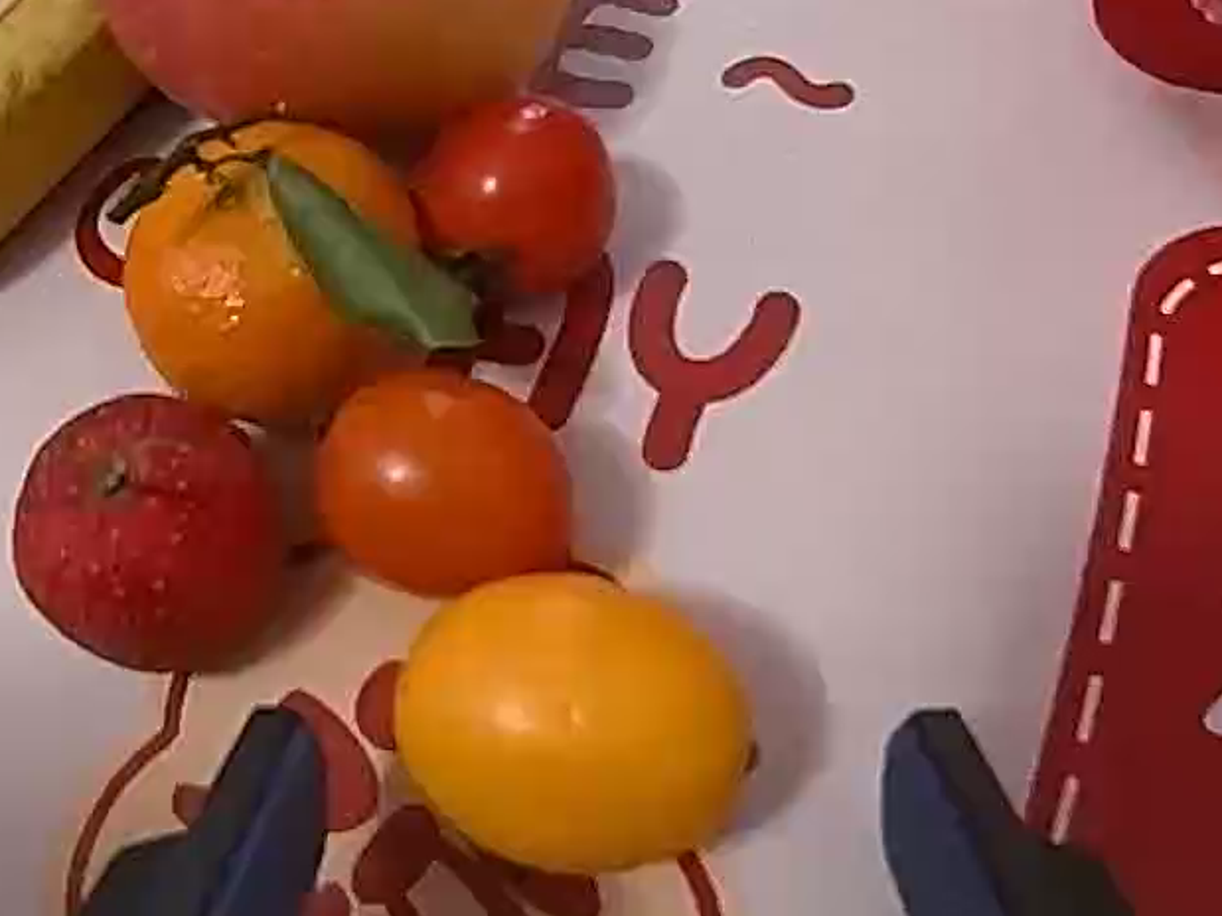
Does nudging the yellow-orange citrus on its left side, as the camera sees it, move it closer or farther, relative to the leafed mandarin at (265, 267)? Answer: farther
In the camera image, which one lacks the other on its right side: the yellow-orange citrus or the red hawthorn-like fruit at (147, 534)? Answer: the yellow-orange citrus
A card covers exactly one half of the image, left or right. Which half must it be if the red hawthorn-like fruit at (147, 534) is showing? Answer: right
